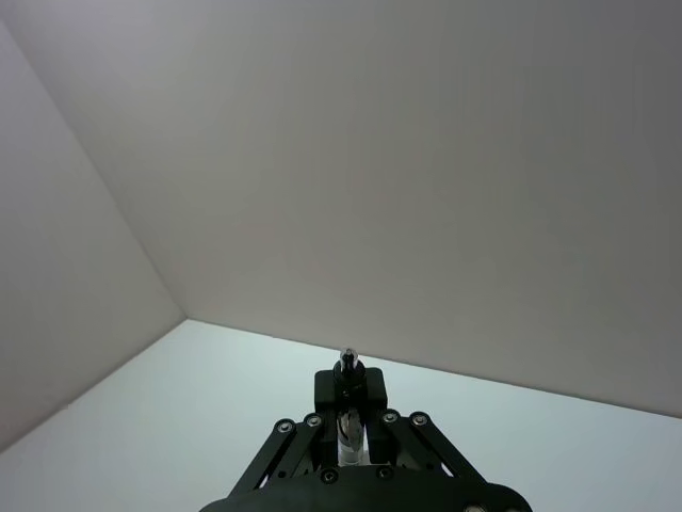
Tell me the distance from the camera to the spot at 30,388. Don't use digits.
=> seventy-six centimetres
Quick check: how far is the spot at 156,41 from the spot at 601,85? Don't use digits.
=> forty-nine centimetres
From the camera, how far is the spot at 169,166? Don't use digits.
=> sixty-six centimetres
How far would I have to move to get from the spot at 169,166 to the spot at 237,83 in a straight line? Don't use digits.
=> twenty-five centimetres
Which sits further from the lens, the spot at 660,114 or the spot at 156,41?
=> the spot at 156,41
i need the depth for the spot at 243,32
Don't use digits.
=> forty-two centimetres
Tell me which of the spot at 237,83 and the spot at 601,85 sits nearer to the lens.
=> the spot at 601,85
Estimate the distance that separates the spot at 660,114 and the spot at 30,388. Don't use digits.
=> ninety-seven centimetres
